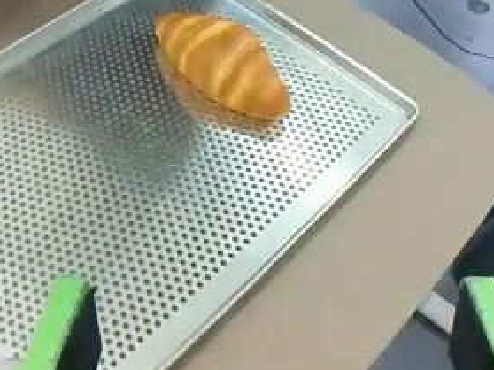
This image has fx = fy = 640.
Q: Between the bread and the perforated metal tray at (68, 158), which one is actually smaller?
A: bread
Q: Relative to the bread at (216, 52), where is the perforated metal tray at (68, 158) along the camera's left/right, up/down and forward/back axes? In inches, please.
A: 4.6 to the left; 3.4 down; 1.3 back
